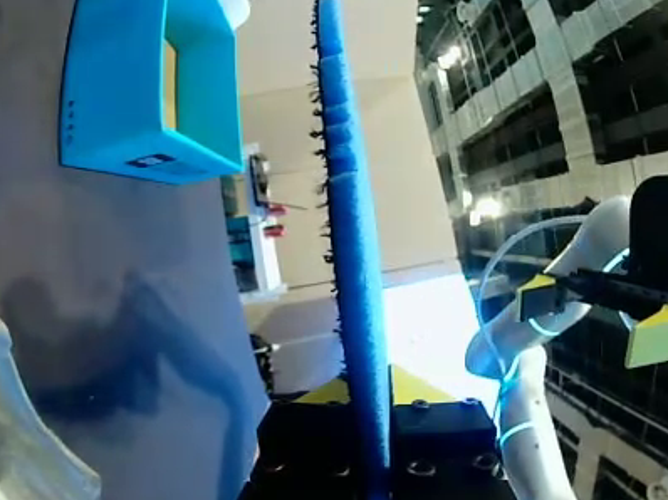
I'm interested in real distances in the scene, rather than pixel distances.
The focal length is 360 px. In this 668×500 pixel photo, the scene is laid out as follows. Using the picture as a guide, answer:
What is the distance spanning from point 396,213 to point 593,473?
542.5 cm

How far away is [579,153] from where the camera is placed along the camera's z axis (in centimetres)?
358.1

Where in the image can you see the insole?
[353,255]

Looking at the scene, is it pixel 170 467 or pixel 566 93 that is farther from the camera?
pixel 566 93

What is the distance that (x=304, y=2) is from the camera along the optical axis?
6.489 feet

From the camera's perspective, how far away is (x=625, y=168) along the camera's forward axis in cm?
293.6

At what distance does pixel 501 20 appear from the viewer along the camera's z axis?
4.192 meters

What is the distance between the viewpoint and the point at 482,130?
17.718ft

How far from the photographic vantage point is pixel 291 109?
2505mm

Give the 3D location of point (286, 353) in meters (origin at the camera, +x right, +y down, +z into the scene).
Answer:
(-0.303, 0.633, 2.116)

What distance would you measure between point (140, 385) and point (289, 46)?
2.463m

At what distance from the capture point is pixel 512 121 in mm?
4737

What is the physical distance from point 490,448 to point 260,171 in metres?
1.842

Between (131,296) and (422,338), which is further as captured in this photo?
(422,338)

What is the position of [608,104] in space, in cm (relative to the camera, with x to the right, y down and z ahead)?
(315.1, -168.2, 296.1)

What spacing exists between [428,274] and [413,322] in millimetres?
410

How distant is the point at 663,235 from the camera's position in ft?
0.551
